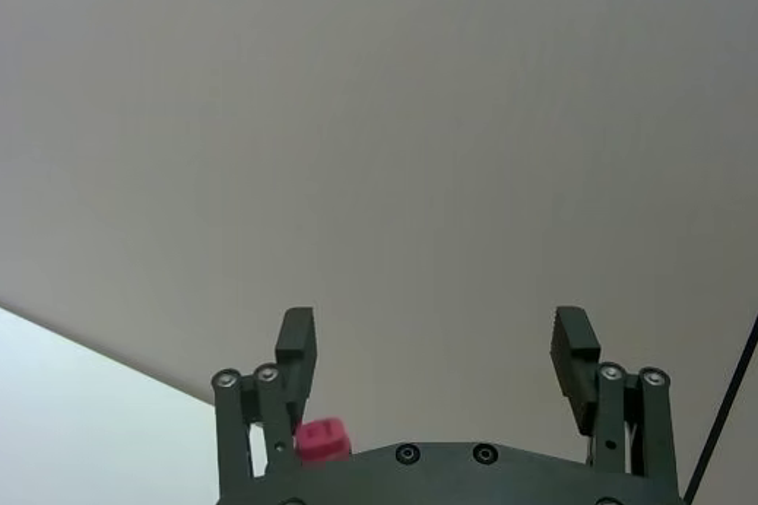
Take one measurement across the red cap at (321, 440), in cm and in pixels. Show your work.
True size ≈ 1.2 cm
Edges: (295, 443), (348, 437)
Apparent size = sqrt((348 - 295)^2 + (443 - 437)^2) = 53 px
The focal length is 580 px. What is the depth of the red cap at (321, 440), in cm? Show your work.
Distance = focal length * true size / apparent size = 580 * 1.2 / 53 = 13.1 cm
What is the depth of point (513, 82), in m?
0.278
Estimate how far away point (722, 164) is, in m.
0.253
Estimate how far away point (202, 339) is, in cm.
37.8
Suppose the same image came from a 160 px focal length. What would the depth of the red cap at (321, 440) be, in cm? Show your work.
Distance = focal length * true size / apparent size = 160 * 1.2 / 53 = 3.6 cm
